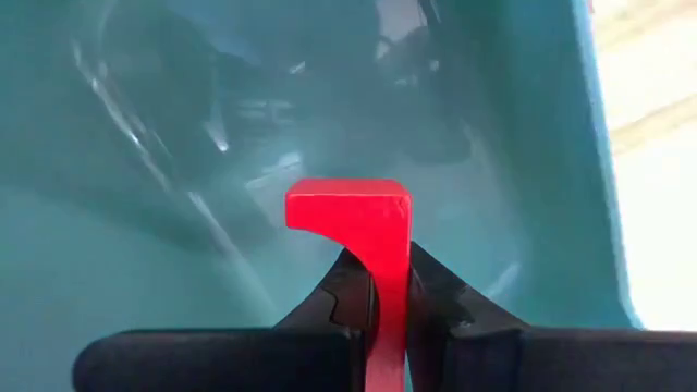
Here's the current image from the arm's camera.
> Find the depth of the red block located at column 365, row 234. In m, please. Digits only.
0.083
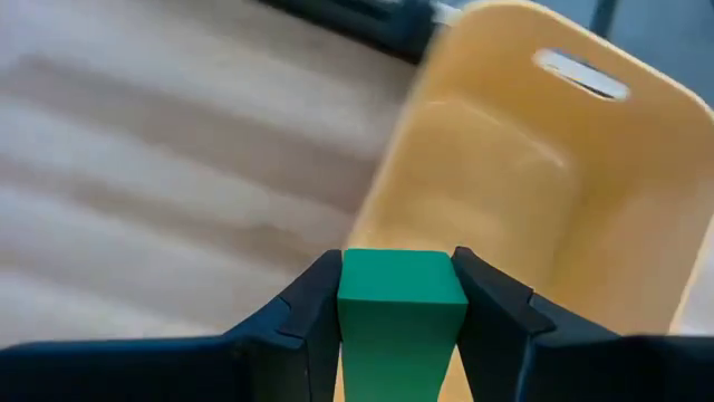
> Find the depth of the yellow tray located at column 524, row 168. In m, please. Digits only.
0.221
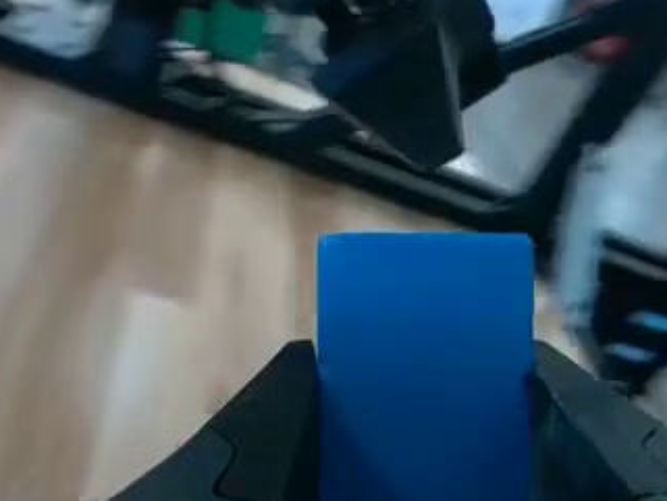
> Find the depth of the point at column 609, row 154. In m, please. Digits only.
0.559
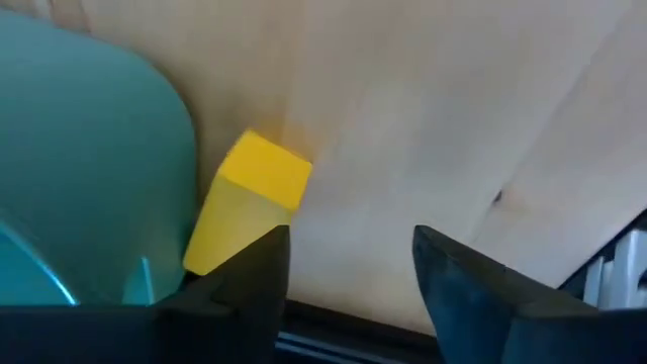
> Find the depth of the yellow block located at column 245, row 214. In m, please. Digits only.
0.115
